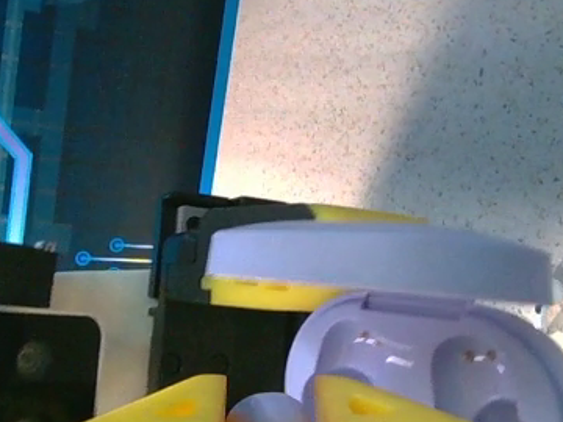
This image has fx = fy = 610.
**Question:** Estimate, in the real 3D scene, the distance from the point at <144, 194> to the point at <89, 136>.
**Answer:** 98mm

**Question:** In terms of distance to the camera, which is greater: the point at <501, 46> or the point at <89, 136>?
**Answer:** the point at <89, 136>

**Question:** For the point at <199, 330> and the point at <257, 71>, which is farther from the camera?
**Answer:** the point at <257, 71>

